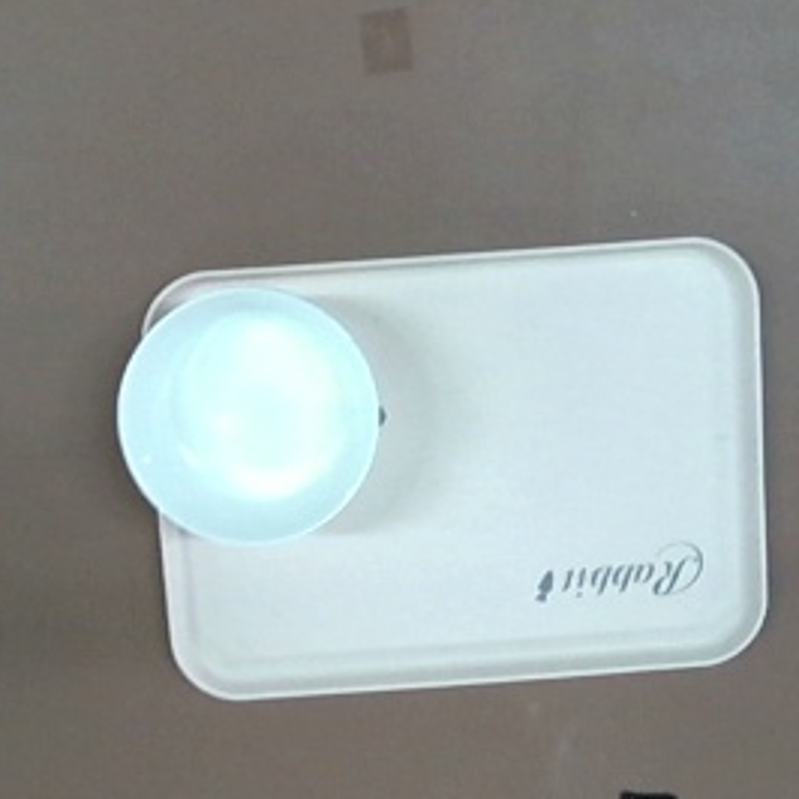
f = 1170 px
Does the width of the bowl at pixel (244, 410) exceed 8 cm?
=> Yes.
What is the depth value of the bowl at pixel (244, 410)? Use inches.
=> It's 22.4 in away.
